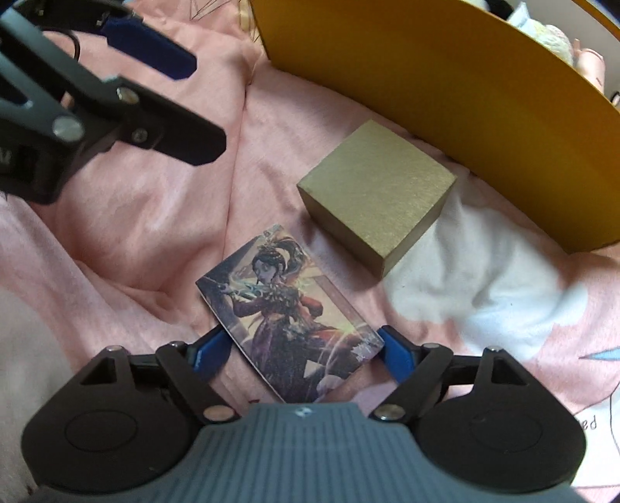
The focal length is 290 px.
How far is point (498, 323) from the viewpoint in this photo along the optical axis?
120mm

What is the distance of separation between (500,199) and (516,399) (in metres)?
0.152

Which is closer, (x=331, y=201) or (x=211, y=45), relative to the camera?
(x=331, y=201)

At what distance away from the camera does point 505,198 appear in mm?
160

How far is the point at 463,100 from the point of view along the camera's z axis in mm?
124

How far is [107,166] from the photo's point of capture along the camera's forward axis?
0.449 feet

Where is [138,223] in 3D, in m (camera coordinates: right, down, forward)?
(-0.089, -0.020, 0.138)

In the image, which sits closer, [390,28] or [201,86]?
[390,28]

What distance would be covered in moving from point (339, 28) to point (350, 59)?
0.024 m

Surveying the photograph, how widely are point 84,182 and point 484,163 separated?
241 millimetres

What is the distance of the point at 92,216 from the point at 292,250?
11.3cm

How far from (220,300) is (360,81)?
0.160m

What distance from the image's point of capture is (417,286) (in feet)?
0.470

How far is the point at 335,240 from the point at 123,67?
205mm

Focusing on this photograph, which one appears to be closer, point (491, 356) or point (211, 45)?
point (491, 356)

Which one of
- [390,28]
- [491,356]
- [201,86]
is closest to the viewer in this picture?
[491,356]

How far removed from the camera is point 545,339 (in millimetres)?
98

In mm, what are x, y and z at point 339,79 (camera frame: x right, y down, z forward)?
(24, -127, 174)

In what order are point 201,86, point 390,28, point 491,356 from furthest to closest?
point 201,86 > point 390,28 > point 491,356

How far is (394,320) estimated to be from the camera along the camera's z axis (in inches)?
5.48

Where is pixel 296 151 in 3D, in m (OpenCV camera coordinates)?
(-0.005, -0.067, 0.168)

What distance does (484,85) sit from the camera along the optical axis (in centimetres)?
10.5

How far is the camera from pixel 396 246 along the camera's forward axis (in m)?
0.115
